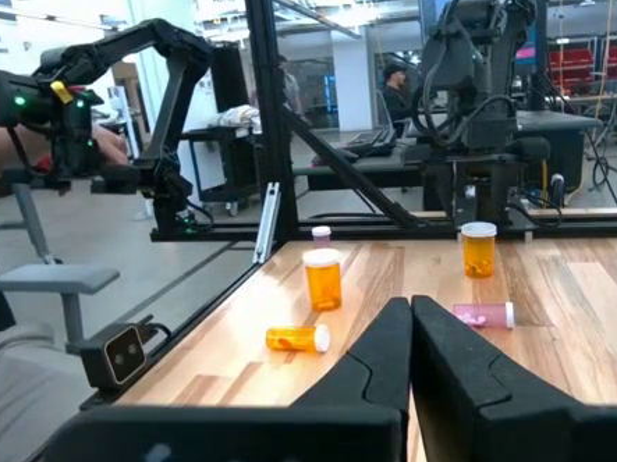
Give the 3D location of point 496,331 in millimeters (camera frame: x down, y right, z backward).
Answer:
(106, 196, -450)

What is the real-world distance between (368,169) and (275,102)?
0.487m

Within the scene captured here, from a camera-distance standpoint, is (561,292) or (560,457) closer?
(560,457)

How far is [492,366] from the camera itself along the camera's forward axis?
0.066 m

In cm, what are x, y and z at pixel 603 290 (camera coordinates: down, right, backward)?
(7.2, 35.6, -50.3)

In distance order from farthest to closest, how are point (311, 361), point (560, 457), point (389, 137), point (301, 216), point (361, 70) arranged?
1. point (361, 70)
2. point (389, 137)
3. point (301, 216)
4. point (311, 361)
5. point (560, 457)

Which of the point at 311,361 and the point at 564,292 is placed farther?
the point at 564,292

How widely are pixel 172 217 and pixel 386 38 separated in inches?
134.73

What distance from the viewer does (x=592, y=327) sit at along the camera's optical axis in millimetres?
433

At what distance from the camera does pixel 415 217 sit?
79.4cm

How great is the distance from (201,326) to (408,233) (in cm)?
39.2

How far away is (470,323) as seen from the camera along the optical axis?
46.6 centimetres

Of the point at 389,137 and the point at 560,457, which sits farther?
the point at 389,137

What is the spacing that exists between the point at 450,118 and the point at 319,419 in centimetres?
54.8

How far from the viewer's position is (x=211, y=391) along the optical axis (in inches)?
16.83

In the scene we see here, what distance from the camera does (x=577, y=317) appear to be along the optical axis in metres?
0.454

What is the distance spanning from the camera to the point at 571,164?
1.111 meters

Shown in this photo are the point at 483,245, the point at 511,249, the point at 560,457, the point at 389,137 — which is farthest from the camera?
the point at 389,137

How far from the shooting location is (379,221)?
84.3 cm

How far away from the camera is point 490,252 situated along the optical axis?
0.574 metres

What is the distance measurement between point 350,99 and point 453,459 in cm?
407.2

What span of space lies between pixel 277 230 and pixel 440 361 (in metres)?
0.769

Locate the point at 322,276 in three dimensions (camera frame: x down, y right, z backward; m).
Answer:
(0.055, 0.019, -0.550)
